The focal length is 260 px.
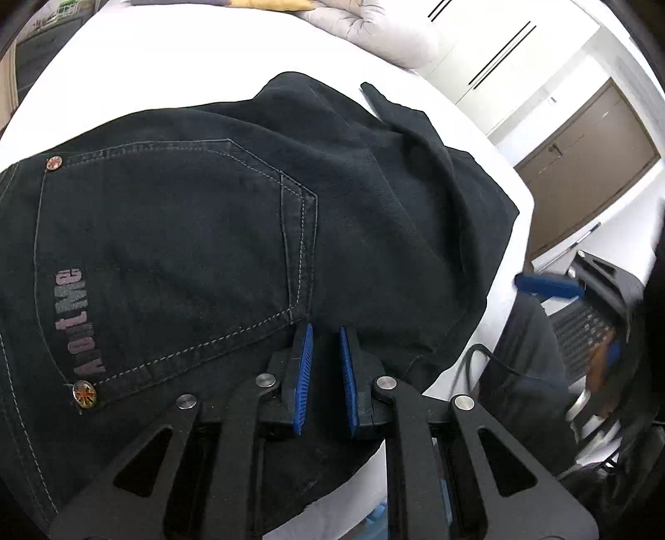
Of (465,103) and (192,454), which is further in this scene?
(465,103)

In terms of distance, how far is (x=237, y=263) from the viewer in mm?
131

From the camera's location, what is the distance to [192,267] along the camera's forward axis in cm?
11.5

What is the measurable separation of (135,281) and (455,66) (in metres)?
2.982

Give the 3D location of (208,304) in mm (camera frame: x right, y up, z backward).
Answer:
(-57, -16, -115)

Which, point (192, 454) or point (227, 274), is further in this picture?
point (227, 274)

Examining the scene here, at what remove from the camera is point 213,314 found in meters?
0.116

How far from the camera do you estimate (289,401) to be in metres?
0.076

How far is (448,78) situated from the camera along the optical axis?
1866mm

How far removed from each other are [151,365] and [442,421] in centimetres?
11.6

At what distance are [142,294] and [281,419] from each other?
0.085m

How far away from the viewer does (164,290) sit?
0.104 meters

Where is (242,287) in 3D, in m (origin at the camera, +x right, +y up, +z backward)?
(-0.044, -0.009, -0.129)

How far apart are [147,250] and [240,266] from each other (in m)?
0.051

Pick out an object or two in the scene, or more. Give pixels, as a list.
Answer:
- laptop keyboard [582, 332]

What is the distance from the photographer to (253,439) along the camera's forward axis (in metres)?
0.056

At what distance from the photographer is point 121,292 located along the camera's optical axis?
0.300 feet

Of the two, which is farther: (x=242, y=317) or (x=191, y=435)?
(x=242, y=317)
